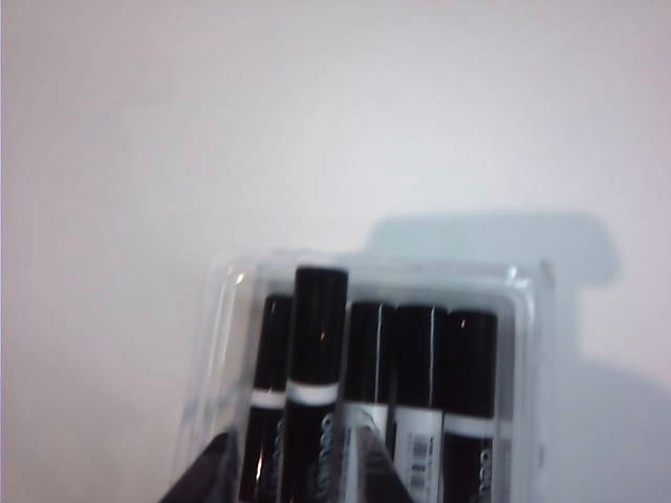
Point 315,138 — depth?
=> Around 7.5 in.
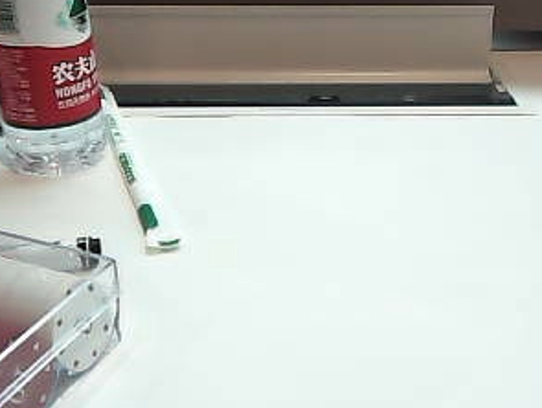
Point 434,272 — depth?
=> Around 17.0 in.
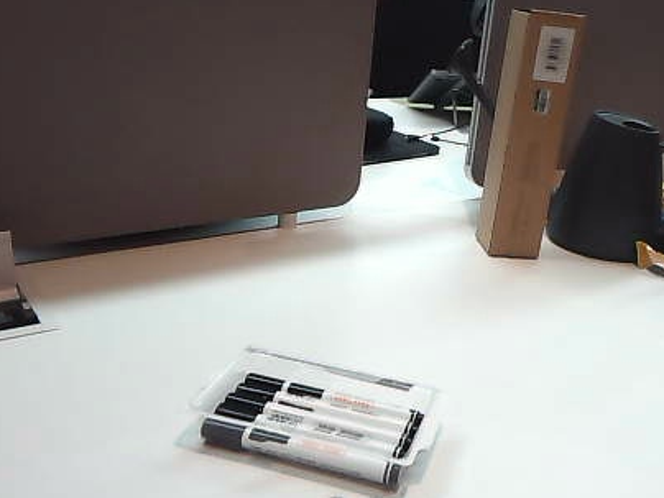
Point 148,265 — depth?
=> Around 32.5 in.
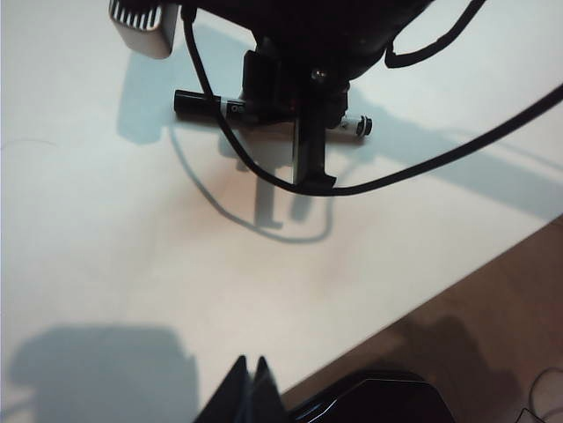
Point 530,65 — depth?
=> Around 14.9 in.
